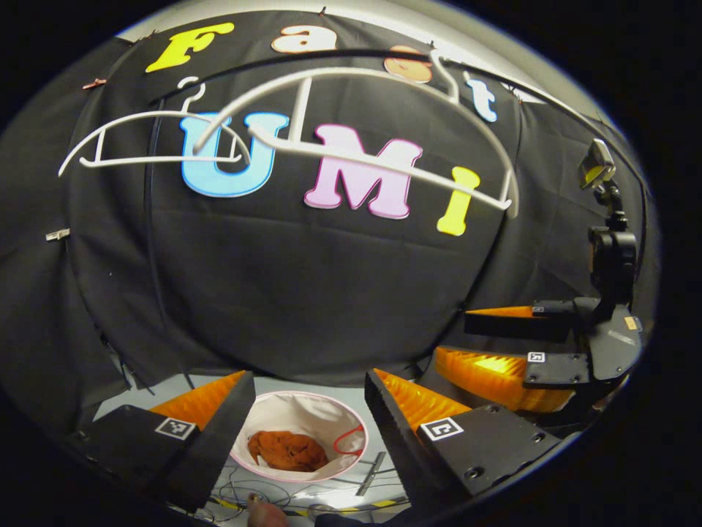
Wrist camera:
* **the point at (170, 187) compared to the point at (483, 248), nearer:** point at (170, 187)
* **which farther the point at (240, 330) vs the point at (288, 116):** point at (240, 330)
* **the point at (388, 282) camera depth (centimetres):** 85.2
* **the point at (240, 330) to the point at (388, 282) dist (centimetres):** 59.9
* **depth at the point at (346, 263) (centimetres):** 77.1
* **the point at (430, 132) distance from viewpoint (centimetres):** 66.1
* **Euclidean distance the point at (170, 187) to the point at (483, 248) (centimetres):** 122.2
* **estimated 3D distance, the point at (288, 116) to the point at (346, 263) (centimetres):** 55.8
